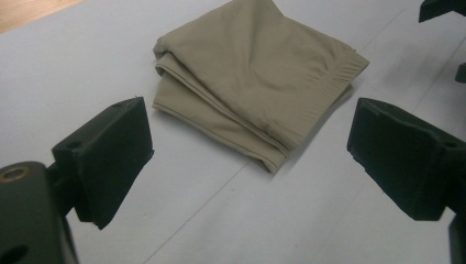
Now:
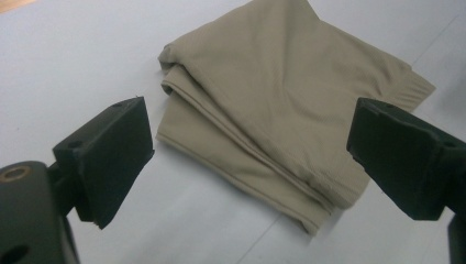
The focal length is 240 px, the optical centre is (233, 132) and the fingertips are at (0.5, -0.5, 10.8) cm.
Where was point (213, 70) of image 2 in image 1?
[195, 55]
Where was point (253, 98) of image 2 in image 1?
[225, 74]
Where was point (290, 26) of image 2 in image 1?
[257, 21]
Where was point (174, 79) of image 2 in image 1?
[165, 62]
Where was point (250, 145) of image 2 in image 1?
[222, 107]
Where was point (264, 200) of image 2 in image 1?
[234, 148]
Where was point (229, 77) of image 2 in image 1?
[206, 60]
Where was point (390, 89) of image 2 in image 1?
[335, 65]
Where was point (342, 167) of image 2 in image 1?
[291, 118]
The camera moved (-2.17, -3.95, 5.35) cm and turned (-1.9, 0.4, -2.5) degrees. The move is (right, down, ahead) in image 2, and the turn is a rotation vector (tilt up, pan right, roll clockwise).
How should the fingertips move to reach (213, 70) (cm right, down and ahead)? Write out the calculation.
Match in image 1: (195, 55)
Lens distortion: small
Without the rotation = (195, 55) rotated by (1.9, -0.4, 2.5) degrees = (196, 44)
Disparity in y = 44 - 70 = -26 px
Pixels from centre = 44 - 132 = -88 px
Depth = (focal length × move down - pixels from centre × move ahead) / disparity = (240 × (-3.95) - (-88) × 5.35) / (-26) = (-948 - (-470.8)) / (-26) = -477.2 / (-26) = 18.4 cm
Right of the camera = (x - centre x) × depth / focal length = (213 - 233) × 18.4 / 240 = -1.5 cm
Down from the camera = (y - centre y) × depth / focal length = (70 - 132) × 18.4 / 240 = -4.8 cm
Offset = (right, down, depth) - fingertips = (-1.5, -4.8, 18.4) - (0.5, -0.5, 10.8) = (-2.0, -4.3, 7.6) cm
Between the fingers? no
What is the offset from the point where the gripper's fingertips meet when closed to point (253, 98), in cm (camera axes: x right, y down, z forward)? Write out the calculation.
Match in image 1: (225, 74)
Lens distortion: small
Without the rotation = (225, 74) rotated by (1.9, -0.4, 2.5) degrees = (226, 65)
Disparity in y = 65 - 98 = -33 px
Pixels from centre = 65 - 132 = -67 px
Depth = (focal length × move down - pixels from centre × move ahead) / disparity = (240 × (-3.95) - (-67) × 5.35) / (-33) = (-948 - (-358.45)) / (-33) = -589.55 / (-33) = 17.9 cm
Right of the camera = (x - centre x) × depth / focal length = (253 - 233) × 17.9 / 240 = 1.5 cm
Down from the camera = (y - centre y) × depth / focal length = (98 - 132) × 17.9 / 240 = -2.5 cm
Offset = (right, down, depth) - fingertips = (1.5, -2.5, 17.9) - (0.5, -0.5, 10.8) = (1.0, -2.0, 7.1) cm
Between the fingers? no
